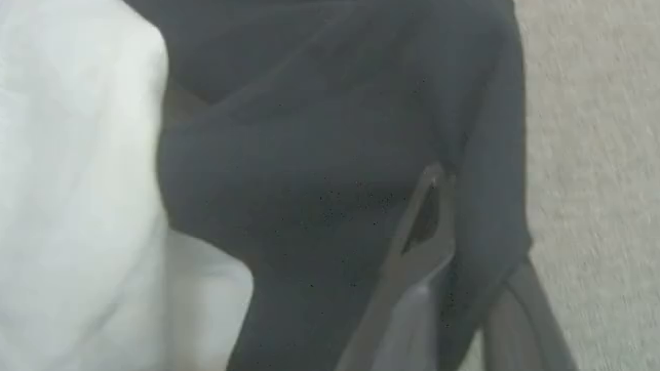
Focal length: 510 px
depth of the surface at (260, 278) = 7.3 inches
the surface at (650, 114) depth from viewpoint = 7.1 inches
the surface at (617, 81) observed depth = 7.4 inches
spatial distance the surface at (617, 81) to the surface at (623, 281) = 3.2 inches
